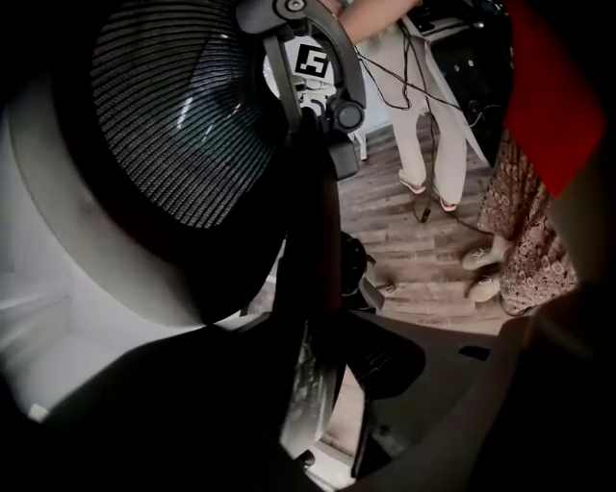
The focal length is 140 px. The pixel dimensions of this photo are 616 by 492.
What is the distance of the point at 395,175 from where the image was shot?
1.069m

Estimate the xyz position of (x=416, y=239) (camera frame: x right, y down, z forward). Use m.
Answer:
(0.695, -0.034, 0.801)

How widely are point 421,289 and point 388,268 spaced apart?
0.241 meters

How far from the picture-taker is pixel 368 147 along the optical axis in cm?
141.4

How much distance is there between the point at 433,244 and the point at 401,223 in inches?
10.29

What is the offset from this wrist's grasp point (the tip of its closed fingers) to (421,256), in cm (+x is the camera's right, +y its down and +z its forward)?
(68.0, 1.4, 63.7)

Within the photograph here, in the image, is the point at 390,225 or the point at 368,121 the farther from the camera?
the point at 368,121

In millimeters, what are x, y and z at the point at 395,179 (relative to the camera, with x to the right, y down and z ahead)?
(740, -557, 1056)

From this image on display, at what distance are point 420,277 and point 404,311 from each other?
0.219 metres

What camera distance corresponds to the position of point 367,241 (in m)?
1.042

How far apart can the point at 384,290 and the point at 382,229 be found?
1.449ft

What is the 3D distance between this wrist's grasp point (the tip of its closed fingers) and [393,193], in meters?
1.234

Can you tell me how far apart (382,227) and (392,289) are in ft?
1.491

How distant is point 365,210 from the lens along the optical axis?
1.157 metres

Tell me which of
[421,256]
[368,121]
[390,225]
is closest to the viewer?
[421,256]

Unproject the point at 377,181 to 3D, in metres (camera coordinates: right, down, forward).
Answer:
(0.633, -0.577, 1.171)

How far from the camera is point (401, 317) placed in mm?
696

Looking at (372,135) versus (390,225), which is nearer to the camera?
(390,225)

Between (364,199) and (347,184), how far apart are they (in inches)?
12.77

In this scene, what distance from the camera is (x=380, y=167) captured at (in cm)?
120.0

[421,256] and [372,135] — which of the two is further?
[372,135]

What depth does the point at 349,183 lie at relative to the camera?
4.607 feet

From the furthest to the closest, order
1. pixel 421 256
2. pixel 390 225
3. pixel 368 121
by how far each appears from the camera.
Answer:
pixel 368 121 → pixel 390 225 → pixel 421 256

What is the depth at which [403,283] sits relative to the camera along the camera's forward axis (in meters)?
0.763

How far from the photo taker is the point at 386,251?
3.007 feet
